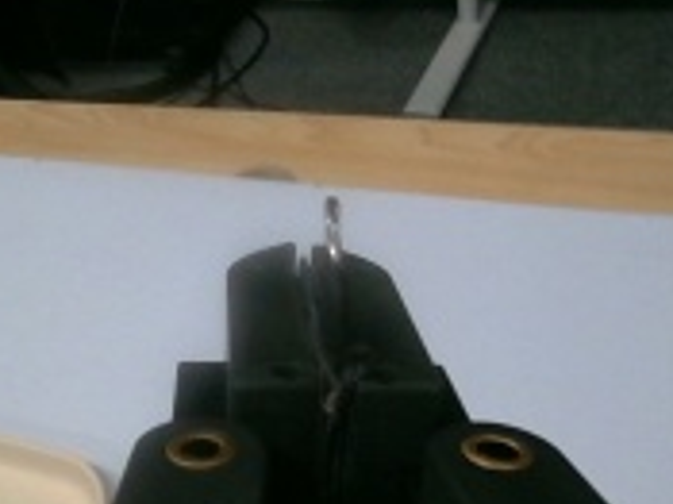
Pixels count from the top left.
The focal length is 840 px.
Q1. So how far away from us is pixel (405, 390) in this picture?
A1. 8.2 cm

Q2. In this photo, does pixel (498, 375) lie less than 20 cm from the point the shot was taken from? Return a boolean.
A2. false

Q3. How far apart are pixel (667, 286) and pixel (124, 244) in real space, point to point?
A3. 27.4 cm

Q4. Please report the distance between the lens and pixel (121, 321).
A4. 41.5 cm

